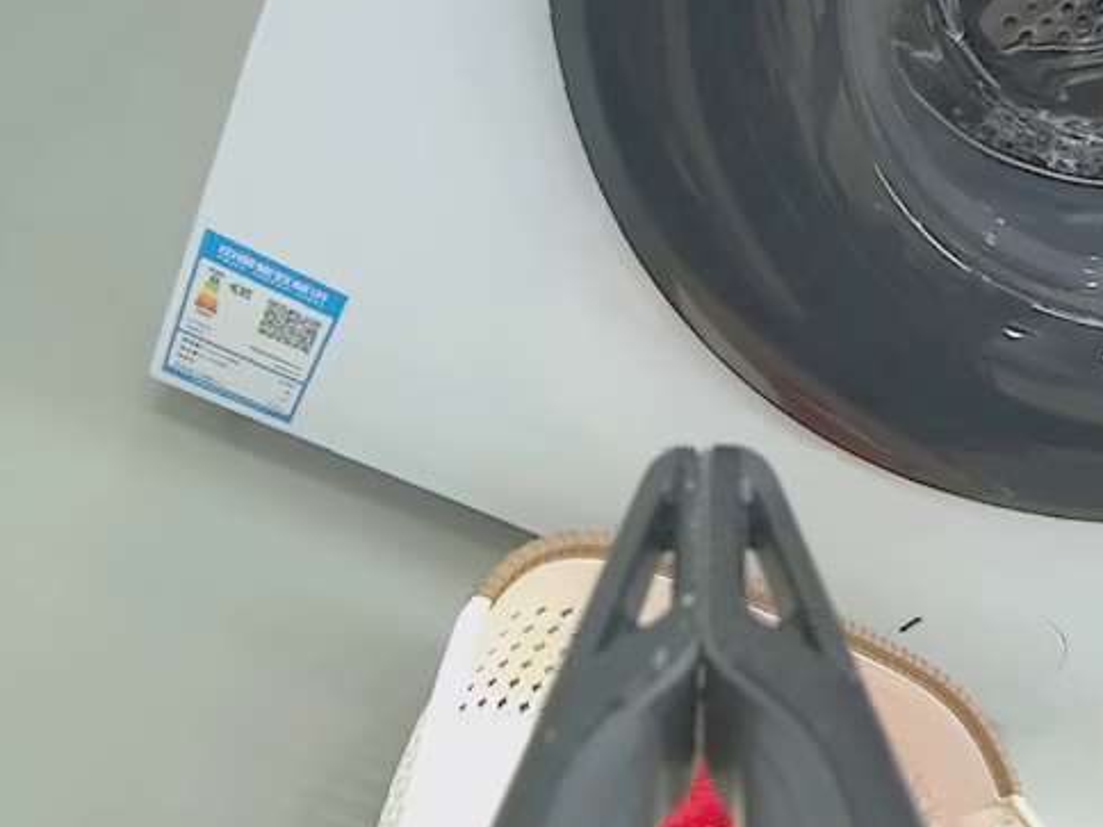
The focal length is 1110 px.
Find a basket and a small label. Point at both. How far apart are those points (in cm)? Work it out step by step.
Basket: at (523, 609), depth ≈ 49.5 cm
Small label: at (260, 313), depth ≈ 51.9 cm
Difference in the image plane ≈ 18.6 cm
Depth difference = 51.9 − 49.5 = 2.4 cm
Straight-line distance = √(difference in the image plane² + depth difference²) = √(18.6² + 2.4²) = 18.8 cm
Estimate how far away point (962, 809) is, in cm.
53.8
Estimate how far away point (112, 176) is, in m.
0.66
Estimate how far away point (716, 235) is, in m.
0.43
